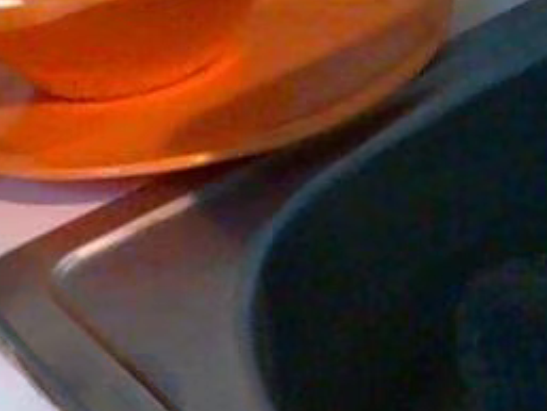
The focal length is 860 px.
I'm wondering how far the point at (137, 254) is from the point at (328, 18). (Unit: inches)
6.5
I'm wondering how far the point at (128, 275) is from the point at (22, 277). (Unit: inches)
1.3
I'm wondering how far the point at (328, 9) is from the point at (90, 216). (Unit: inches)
6.4
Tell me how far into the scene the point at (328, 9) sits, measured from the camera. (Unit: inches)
14.9
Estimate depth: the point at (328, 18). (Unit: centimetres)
37.2
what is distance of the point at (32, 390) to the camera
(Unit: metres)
0.209
